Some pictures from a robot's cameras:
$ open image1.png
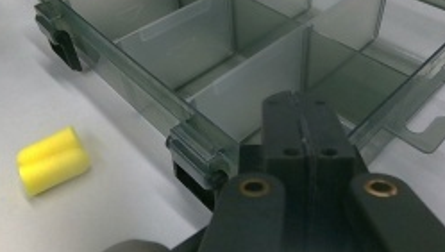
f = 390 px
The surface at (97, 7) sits 8 inches from the camera.
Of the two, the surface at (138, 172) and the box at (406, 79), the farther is the surface at (138, 172).
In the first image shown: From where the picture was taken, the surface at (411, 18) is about 7 inches away.
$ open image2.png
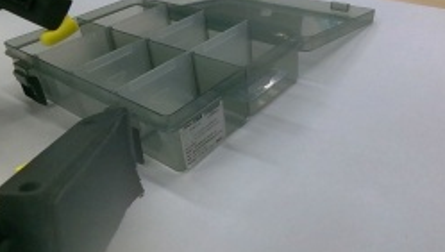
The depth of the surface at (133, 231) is 8 inches.
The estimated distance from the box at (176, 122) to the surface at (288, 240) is 3 inches.
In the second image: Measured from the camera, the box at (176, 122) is 8 inches away.
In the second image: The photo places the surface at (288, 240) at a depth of 7 inches.
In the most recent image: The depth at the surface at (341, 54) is 13 inches.
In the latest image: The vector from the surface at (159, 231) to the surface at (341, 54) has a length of 8 inches.
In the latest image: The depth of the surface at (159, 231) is 8 inches.
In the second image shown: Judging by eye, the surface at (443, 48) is 12 inches from the camera.
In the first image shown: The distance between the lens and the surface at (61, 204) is 6 inches.
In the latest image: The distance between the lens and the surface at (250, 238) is 7 inches.
